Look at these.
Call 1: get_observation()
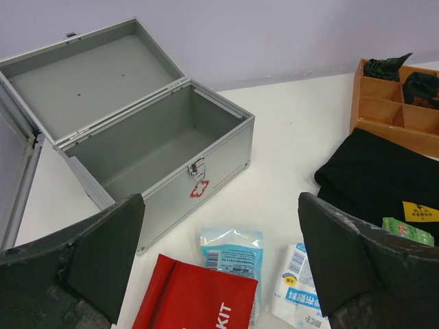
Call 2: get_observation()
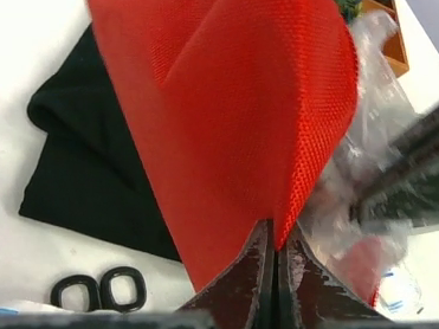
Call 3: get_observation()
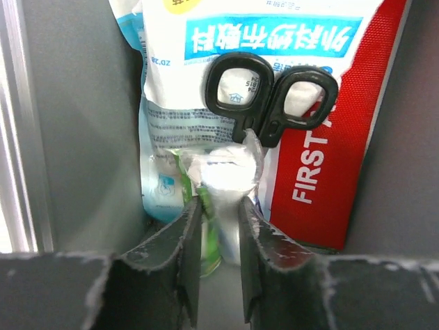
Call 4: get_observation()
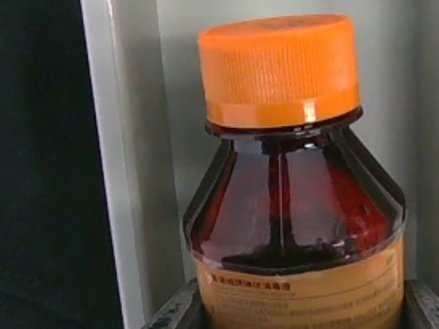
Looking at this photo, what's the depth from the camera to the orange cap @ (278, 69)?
~10 cm.
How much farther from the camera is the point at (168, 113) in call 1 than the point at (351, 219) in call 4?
39 cm.
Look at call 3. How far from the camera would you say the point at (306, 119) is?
~14 cm.
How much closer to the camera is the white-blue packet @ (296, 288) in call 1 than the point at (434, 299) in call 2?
14 cm.
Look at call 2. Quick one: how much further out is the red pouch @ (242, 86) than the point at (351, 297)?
~4 cm.
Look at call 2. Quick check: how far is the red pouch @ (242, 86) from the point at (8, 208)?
~25 cm.
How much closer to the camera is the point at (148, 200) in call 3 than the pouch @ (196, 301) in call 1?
12 cm.
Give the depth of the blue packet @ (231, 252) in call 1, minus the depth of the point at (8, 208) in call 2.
6 cm.
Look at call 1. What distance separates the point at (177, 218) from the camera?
~42 cm.
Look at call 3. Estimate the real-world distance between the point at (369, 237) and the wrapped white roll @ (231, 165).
~10 cm.
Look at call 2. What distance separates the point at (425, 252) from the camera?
~51 cm.
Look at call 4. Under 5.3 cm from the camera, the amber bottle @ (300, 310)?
No.
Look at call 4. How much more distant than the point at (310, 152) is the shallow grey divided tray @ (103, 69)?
~2 cm.
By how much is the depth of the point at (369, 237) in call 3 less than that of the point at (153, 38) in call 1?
35 cm.
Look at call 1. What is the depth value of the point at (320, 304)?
~12 cm.
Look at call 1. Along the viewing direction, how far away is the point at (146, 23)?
~52 cm.
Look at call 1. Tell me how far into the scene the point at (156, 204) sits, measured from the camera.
~36 cm.
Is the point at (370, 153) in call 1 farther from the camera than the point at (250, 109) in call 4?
Yes.
